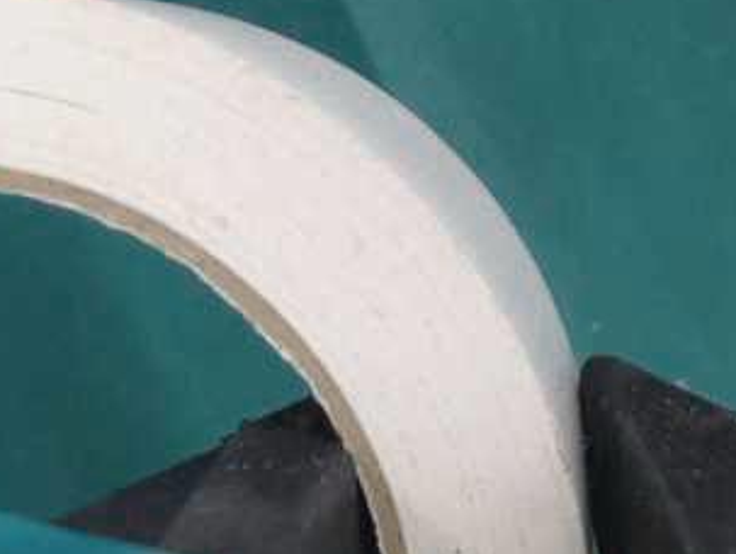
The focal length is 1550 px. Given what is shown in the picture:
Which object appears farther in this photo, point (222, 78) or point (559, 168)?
point (559, 168)

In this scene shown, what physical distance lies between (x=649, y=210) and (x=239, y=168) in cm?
13.9

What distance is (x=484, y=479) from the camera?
0.397 feet

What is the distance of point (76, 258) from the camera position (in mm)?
255

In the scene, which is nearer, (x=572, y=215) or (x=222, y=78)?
(x=222, y=78)

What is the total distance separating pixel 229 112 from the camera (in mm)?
117

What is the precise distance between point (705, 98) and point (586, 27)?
22 millimetres

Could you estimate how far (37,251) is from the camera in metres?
0.25

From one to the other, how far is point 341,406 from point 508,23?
13.8cm

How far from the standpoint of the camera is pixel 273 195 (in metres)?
0.12

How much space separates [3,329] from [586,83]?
10.3cm

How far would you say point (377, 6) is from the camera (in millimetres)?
249

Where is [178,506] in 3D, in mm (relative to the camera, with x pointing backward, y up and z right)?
(-106, -16, -13)

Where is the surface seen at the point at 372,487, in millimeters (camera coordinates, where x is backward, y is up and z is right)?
(-121, -17, 0)

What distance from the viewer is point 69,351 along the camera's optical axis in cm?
25.6

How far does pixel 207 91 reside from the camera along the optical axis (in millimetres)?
117

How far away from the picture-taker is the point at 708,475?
11.0 cm

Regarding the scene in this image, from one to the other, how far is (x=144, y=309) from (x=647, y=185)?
84 mm

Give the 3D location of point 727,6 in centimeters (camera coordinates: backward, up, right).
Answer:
(-24.3, 4.3, 5.7)

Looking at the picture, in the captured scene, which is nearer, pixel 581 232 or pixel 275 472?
pixel 275 472

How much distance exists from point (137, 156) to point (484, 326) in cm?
2.9
